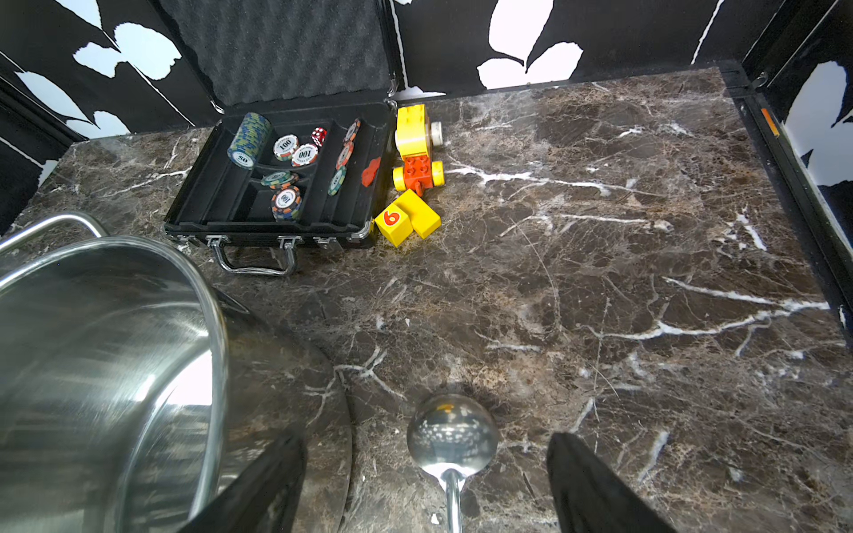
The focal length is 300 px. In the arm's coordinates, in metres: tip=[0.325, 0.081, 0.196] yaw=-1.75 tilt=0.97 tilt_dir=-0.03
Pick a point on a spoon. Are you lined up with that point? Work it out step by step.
Spoon: pixel (451, 435)
Going straight down, the gripper lands at: (465, 445)
Offset right in the image: about -0.010 m
Offset up in the image: about 0.006 m
Image right, in the arm's axes = (cos(yaw), sin(yaw)) = (cos(-1.75), sin(-1.75)) = (-0.178, -0.984)
Image up, in the arm's axes = (-sin(yaw), cos(yaw)) = (0.984, -0.178)
Move = offset right * image right + offset up * image up = -0.010 * (-0.178, -0.984) + 0.006 * (0.984, -0.178) = (0.008, 0.009) m
New position = tip + move = (0.325, 0.081) + (0.008, 0.009) = (0.333, 0.090) m
Length of the move = sqrt(0.008^2 + 0.009^2) = 0.012 m
Lined up (within 0.02 m)? 0.012 < 0.02, so yes
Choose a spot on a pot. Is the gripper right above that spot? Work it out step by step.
Pot: pixel (152, 385)
Going straight down, the gripper lands at: (465, 445)
Offset right in the image: about -0.302 m
Offset up in the image: about 0.045 m
Image right, in the arm's axes = (cos(yaw), sin(yaw)) = (cos(-1.75), sin(-1.75)) = (-0.178, -0.984)
Image up, in the arm's axes = (-sin(yaw), cos(yaw)) = (0.984, -0.178)
Move = offset right * image right + offset up * image up = -0.302 * (-0.178, -0.984) + 0.045 * (0.984, -0.178) = (0.098, 0.289) m
New position = tip + move = (0.325, 0.081) + (0.098, 0.289) = (0.423, 0.370) m
Length of the move = sqrt(0.098^2 + 0.289^2) = 0.305 m
Lined up (within 0.02 m)? 0.305 >= 0.02, so no
